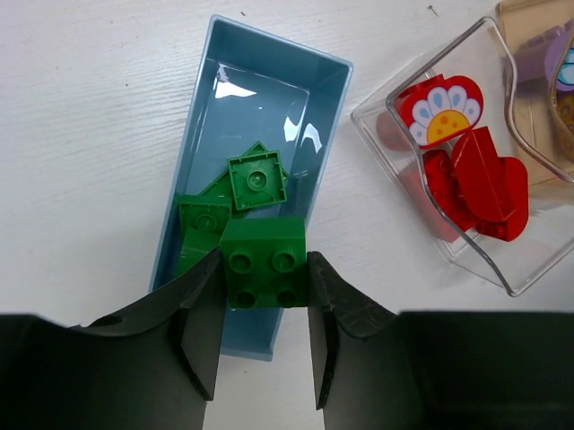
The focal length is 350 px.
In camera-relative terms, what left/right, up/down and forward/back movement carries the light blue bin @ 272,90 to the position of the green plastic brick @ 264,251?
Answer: 0.000 m left, 0.100 m down and 0.111 m back.
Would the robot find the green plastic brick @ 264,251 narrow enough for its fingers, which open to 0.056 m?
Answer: Yes.
